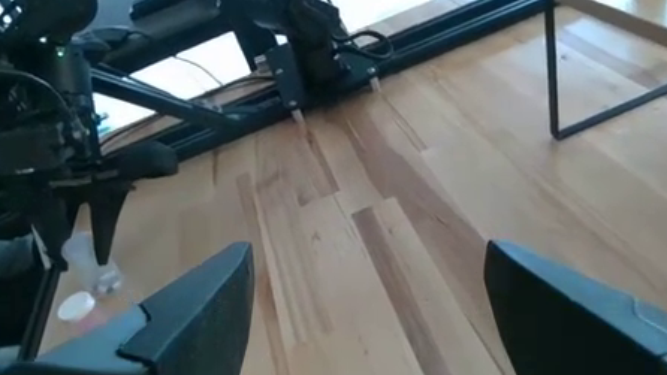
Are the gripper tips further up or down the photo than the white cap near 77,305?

Up

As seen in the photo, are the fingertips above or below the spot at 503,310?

Above

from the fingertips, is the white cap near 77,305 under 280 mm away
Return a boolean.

False

